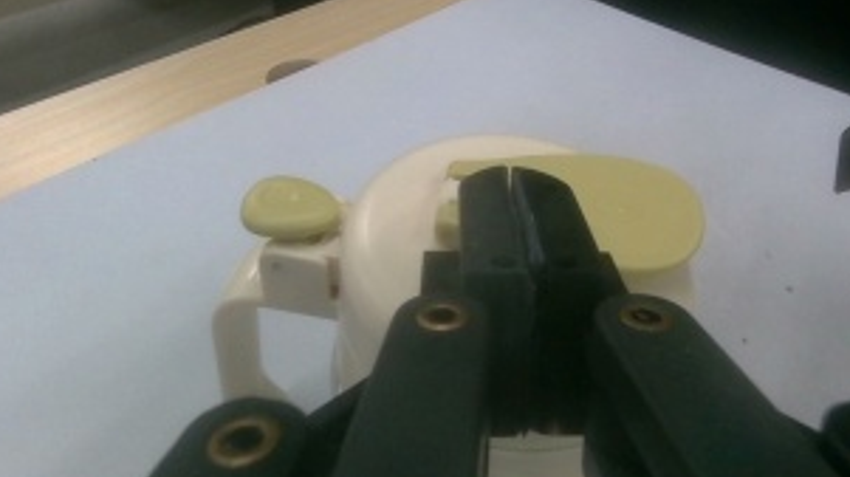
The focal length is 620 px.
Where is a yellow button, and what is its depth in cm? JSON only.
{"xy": [292, 210], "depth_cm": 13.6}
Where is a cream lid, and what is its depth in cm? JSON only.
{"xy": [396, 204], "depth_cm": 13.5}
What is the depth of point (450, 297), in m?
0.07
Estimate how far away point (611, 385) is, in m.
0.07
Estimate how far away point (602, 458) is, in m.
0.07
